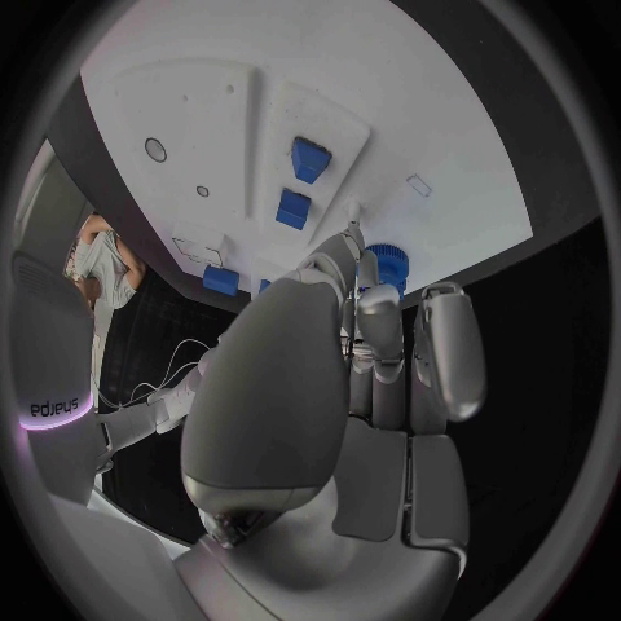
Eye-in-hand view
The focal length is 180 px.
Query: Say the depth of the surface at x=183, y=208.
[1] 5.6 inches
[2] 0.5 inches
[3] 1.2 inches
[4] 2.5 inches
Result: 1
Query: Say the depth of the surface at x=183, y=232.
[1] 3.0 inches
[2] 6.4 inches
[3] 13.8 inches
Result: 2
Query: Say the depth of the surface at x=368, y=139.
[1] 3.0 inches
[2] 6.5 inches
Result: 1
Query: Say the depth of the surface at x=272, y=131.
[1] 6.1 inches
[2] 1.5 inches
[3] 3.0 inches
Result: 3
Query: Say the depth of the surface at x=224, y=214.
[1] 11.9 inches
[2] 5.6 inches
Result: 2
Query: Say the depth of the surface at x=250, y=133.
[1] 1.9 inches
[2] 3.2 inches
Result: 2
Query: How far from the camera would you say the surface at x=408, y=234 is?
[1] 5.2 inches
[2] 3.1 inches
Result: 1
Query: Straight-line distance, the surface at x=183, y=208 to the surface at x=272, y=131?
[1] 5.2 inches
[2] 1.4 inches
[3] 2.7 inches
Result: 1
